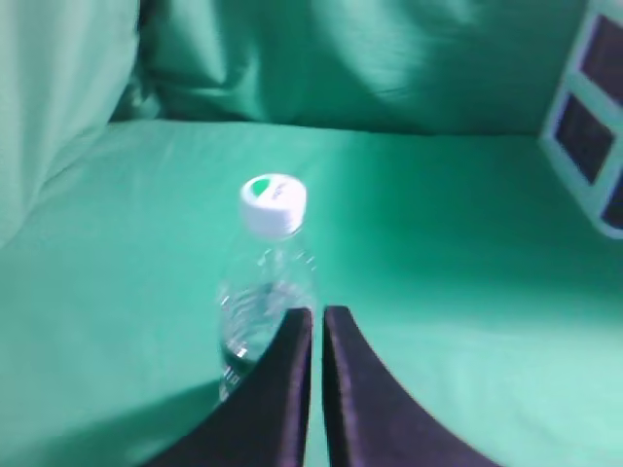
**Question:** width of the white cap? [inches] Digits only.
**Answer:** 1.1

**Question:** What's the z-distance of the white cap from the camera? [inches] Digits only.
**Answer:** 8.4

